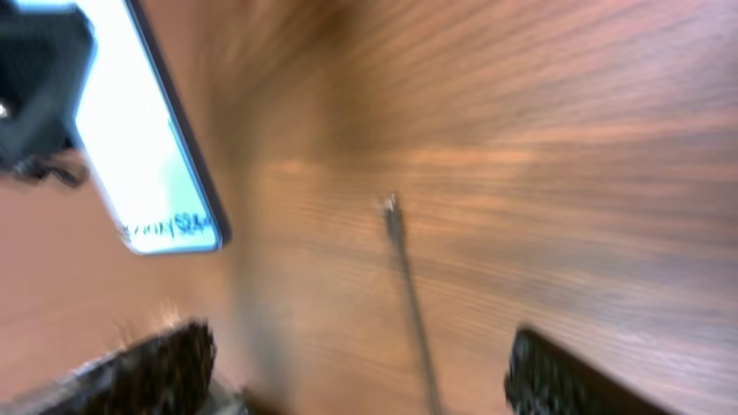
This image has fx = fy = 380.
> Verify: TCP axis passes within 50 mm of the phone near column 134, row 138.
No.
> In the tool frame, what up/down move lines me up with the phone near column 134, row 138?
Up: 0.031 m.
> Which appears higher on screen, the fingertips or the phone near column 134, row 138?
The phone near column 134, row 138.
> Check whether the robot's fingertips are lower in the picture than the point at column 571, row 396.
No.
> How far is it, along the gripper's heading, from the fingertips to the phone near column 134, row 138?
0.084 m.
